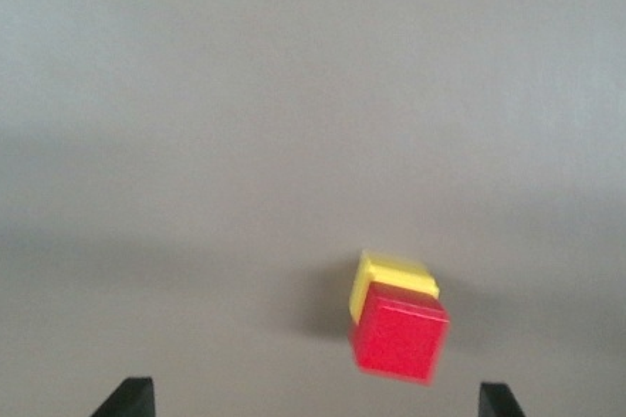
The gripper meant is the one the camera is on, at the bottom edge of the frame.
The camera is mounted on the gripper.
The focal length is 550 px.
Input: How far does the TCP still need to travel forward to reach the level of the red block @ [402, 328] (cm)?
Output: 18.2 centimetres
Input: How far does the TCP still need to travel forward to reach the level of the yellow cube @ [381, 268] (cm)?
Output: 25.1 centimetres
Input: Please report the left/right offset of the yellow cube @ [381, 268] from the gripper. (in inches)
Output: 1.2 inches to the right
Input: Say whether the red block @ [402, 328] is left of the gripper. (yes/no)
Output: no
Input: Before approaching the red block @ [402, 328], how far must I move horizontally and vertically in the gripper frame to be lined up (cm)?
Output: 4.2 centimetres to the right, 3.0 centimetres down
